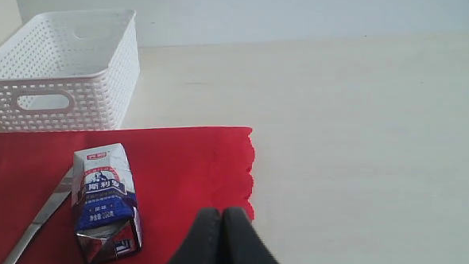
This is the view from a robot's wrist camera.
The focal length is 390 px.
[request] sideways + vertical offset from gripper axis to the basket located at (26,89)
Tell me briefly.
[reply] Go 20 centimeters to the left and 3 centimeters down.
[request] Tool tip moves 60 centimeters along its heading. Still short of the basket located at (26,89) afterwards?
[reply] No
